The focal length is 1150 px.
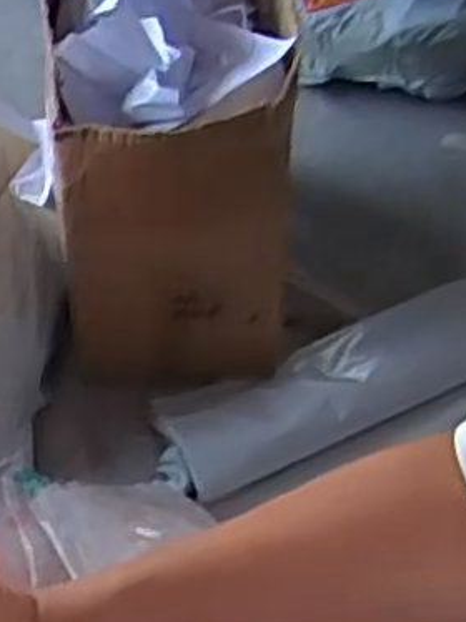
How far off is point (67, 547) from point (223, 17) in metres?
0.494

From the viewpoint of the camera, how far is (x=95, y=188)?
2.938ft

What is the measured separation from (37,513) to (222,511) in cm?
17.1

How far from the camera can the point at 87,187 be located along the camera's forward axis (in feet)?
2.929

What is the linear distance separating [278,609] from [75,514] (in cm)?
50.6

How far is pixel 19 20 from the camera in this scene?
1.581 metres

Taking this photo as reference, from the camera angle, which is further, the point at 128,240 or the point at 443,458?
the point at 128,240

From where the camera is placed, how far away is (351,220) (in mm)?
1371

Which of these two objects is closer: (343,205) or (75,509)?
(75,509)

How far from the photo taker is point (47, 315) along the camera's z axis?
108.5 cm

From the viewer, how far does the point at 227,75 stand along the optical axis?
0.992 m

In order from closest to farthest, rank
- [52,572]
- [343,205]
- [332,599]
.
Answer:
1. [332,599]
2. [52,572]
3. [343,205]

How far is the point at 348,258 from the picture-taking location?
1.350 meters

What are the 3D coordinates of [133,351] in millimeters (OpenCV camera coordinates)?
(-89, 37, 1039)

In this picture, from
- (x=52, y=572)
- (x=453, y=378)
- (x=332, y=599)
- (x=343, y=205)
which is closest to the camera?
(x=332, y=599)

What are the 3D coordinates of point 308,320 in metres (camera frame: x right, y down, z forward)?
(0.077, 0.009, 1.198)

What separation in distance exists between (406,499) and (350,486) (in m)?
0.022

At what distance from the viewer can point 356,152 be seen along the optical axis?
1.399 metres

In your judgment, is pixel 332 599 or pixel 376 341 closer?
pixel 332 599

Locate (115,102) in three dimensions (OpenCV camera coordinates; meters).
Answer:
(-0.099, -0.176, 0.967)

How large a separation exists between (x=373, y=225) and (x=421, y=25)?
0.233 metres

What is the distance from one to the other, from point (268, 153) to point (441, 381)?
0.325 metres

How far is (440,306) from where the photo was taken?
1174 mm
